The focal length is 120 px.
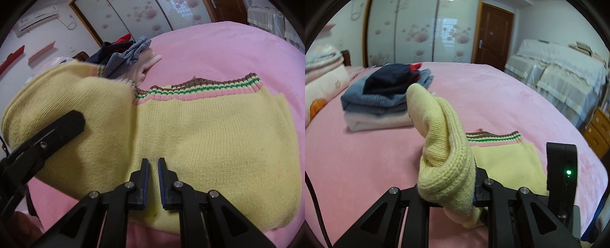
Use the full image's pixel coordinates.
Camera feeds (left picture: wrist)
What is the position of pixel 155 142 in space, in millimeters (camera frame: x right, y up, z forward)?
(3, -13, 131)

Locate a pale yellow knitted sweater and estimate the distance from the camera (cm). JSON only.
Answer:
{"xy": [210, 137], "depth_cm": 10.5}

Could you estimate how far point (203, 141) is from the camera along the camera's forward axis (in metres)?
0.107

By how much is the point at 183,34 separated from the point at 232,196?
35.31 inches

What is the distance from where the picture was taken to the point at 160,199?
0.094m

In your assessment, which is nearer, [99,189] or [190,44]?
[99,189]

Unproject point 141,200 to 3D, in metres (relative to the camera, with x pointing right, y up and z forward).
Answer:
(-0.008, -0.045, 0.066)

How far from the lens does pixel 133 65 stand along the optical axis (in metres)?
0.283

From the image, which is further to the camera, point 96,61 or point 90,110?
point 96,61

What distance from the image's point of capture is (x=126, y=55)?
24.2 centimetres

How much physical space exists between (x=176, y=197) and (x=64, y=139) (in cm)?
8.7

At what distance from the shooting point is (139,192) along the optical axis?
0.240 feet

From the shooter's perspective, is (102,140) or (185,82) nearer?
(102,140)

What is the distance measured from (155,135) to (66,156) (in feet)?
0.317

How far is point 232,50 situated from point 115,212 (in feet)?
1.315

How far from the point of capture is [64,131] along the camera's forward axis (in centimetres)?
6.4

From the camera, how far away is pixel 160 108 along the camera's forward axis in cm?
15.8

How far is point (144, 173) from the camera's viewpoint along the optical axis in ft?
0.306
